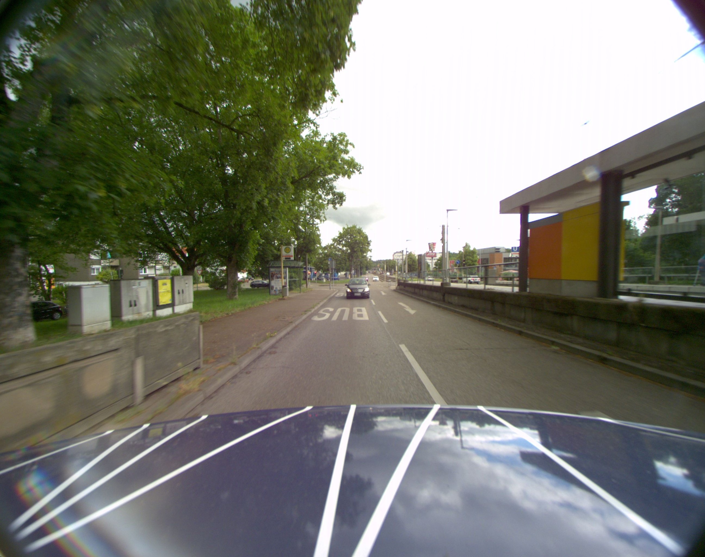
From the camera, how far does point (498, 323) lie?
7.69 m

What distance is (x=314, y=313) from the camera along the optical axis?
1180 cm

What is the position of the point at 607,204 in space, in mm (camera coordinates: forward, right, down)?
(4591, 4700, -1426)

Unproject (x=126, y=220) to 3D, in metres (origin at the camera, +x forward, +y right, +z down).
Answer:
(8.32, -7.63, -2.05)

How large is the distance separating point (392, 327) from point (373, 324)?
872mm

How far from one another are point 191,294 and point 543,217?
512 inches

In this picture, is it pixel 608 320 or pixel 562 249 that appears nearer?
pixel 608 320

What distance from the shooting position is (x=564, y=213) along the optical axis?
7051mm

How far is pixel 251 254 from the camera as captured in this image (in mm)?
14458

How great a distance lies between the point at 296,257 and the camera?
3263 cm

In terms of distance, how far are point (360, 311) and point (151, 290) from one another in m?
8.37

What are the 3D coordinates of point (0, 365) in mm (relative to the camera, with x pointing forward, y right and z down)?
(3872, -5519, 1308)

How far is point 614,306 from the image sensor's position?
4.48 meters

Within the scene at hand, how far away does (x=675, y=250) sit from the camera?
24404mm

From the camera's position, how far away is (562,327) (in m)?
5.51

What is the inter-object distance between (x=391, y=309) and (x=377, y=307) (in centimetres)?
121

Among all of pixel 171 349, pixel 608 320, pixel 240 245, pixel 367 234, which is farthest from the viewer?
pixel 367 234

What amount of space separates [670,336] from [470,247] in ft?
199

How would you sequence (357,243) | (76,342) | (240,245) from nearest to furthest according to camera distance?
(76,342)
(240,245)
(357,243)

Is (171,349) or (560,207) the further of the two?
(560,207)

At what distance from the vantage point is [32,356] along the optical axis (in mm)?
4122

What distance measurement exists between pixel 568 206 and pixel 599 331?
11.3 ft

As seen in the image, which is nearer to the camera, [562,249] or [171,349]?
[171,349]
